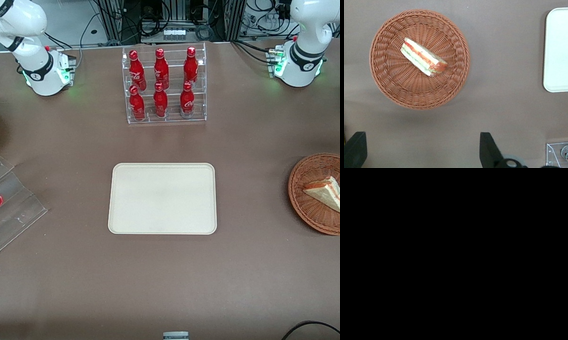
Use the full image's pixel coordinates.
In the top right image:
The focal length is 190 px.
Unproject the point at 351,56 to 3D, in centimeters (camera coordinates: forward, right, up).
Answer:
(58.0, -32.9, 8.6)

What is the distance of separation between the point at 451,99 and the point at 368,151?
0.342 meters

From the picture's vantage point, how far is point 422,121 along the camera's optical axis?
651 millimetres

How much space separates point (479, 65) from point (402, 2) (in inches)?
11.99

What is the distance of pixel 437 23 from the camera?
54.8 cm

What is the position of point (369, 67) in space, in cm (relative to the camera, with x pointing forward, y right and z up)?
(59.3, -27.7, 5.2)

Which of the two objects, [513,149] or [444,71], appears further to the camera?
[513,149]

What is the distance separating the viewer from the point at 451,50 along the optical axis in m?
0.592

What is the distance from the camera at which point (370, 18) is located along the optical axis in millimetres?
559

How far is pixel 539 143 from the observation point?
0.708 m

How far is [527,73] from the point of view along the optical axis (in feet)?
2.124

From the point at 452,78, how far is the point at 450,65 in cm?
4.4

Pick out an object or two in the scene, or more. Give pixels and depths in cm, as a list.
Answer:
- basket (385,76): 58.1 cm
- sandwich (424,57): 50.1 cm

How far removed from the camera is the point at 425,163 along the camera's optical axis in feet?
2.253

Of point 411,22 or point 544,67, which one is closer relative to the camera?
point 411,22

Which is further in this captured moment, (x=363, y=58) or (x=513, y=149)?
(x=513, y=149)

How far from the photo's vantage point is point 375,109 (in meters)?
0.626

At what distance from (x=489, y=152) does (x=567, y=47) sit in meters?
0.632
